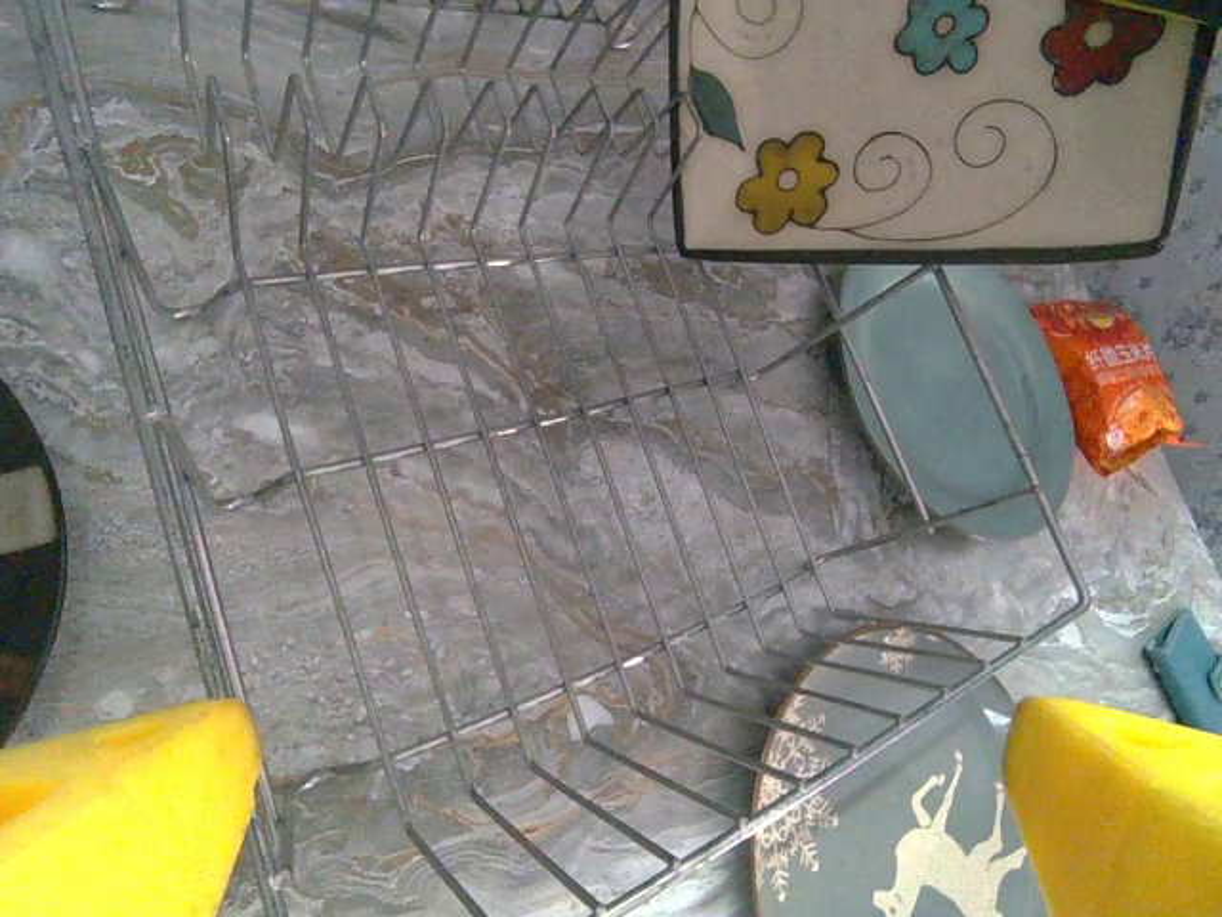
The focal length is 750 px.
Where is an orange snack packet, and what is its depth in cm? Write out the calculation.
Pixel: (1108, 384)
Endpoints: (1084, 301), (1139, 457)
Apparent span = √((1139 − 1084)² + (457 − 301)²) = 165 px
Physical span ≈ 13.2 cm
Depth = focal length × physical span ÷ apparent span = 750 × 13.2 ÷ 165 = 60.0 cm
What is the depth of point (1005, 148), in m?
0.298
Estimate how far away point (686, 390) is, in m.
0.413
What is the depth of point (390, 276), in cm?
35.1
